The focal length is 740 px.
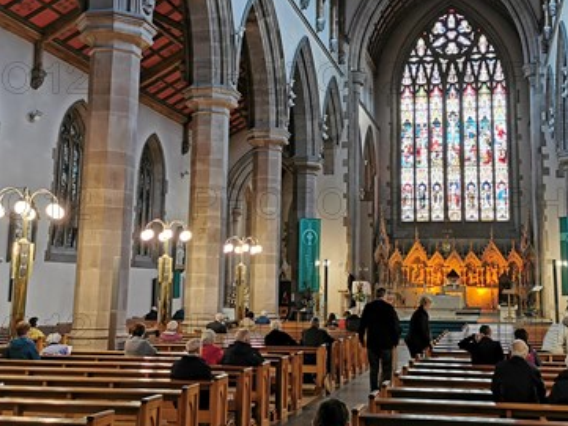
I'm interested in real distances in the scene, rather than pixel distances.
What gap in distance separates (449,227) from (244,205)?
8.30m

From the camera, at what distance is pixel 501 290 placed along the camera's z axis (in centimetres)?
2716

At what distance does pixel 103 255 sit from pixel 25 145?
21.8 ft

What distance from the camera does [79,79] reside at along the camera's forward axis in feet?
58.4

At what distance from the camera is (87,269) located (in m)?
10.4

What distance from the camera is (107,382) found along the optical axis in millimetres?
5888

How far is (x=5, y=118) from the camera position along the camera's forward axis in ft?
50.7

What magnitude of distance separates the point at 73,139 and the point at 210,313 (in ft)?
21.4

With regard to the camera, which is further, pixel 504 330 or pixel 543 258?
pixel 543 258

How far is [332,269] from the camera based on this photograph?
23.4 meters

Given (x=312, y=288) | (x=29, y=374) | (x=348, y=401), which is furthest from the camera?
(x=312, y=288)

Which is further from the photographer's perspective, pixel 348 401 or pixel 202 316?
pixel 202 316

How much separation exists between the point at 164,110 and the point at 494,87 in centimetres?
1493

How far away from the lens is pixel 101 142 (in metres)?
10.5

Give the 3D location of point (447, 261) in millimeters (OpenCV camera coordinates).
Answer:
(6287, 1876, 28207)

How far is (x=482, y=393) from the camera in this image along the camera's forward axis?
555 centimetres

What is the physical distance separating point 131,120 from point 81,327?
2920mm

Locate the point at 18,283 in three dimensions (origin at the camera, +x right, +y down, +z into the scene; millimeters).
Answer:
(-3172, 834, 9249)

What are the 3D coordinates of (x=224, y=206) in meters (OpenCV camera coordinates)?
(-1.12, -0.13, 14.21)

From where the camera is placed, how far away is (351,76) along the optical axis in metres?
25.4

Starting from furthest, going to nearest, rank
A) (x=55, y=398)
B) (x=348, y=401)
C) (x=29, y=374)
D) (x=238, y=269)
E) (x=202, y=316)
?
(x=238, y=269)
(x=202, y=316)
(x=348, y=401)
(x=29, y=374)
(x=55, y=398)

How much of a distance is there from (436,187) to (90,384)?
84.8ft
